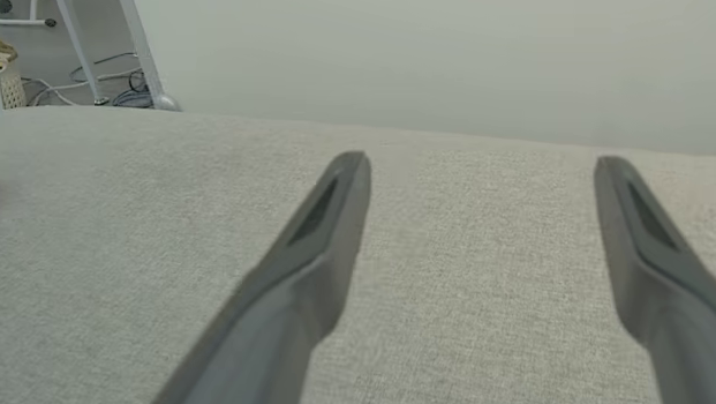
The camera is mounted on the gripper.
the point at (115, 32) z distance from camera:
2.154 m
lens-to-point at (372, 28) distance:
0.676 m
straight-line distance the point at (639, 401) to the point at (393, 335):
0.114 m
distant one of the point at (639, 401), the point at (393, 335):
The point at (393, 335)
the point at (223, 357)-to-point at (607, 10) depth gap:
0.463 m
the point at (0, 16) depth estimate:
2.462 m
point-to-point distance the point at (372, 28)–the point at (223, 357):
0.646 m
